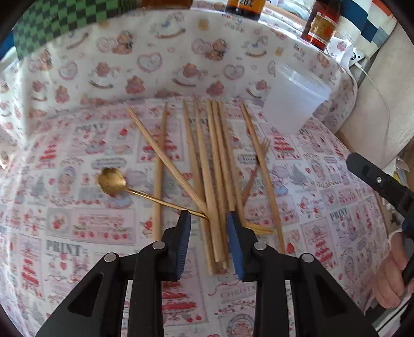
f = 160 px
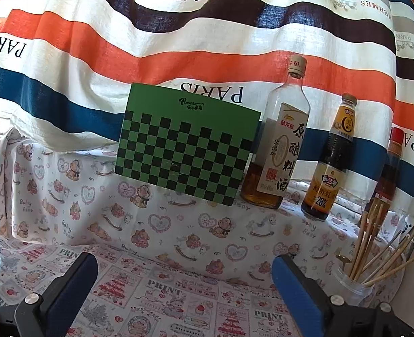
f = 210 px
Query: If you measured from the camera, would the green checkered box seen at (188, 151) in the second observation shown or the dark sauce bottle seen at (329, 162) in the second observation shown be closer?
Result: The green checkered box.
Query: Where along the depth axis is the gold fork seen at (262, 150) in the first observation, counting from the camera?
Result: Around 0.206 meters.
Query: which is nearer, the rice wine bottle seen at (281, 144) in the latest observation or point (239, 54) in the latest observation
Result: The rice wine bottle seen at (281, 144) in the latest observation.
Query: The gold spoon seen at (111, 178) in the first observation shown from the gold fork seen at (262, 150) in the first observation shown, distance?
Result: Around 0.182 meters.
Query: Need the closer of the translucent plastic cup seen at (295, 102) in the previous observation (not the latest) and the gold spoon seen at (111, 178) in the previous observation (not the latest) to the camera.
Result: The gold spoon.
